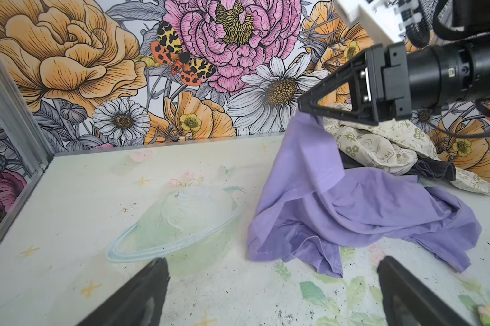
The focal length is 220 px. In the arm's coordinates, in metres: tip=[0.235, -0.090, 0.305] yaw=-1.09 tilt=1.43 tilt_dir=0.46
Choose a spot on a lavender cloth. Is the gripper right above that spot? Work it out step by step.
Lavender cloth: pixel (325, 207)
Spot straight below the gripper: below the picture
Error right in the picture ~ 0.108 m
Error up in the picture ~ 0.187 m
Picture right, in the arm's axes = (cos(yaw), sin(yaw)) = (cos(-1.09), sin(-1.09)) = (0.462, -0.887)
Picture up, in the arm's axes = (-sin(yaw), cos(yaw)) = (0.887, 0.462)
Move = error right * picture right + error up * picture up = 0.108 * (0.462, -0.887) + 0.187 * (0.887, 0.462) = (0.216, -0.009) m
Goal = tip + move = (0.235, -0.090) + (0.216, -0.009) = (0.451, -0.099) m
Length of the move = sqrt(0.216**2 + (-0.009)**2) = 0.216 m
Lined up (within 0.02 m)? 0.216 >= 0.02, so no
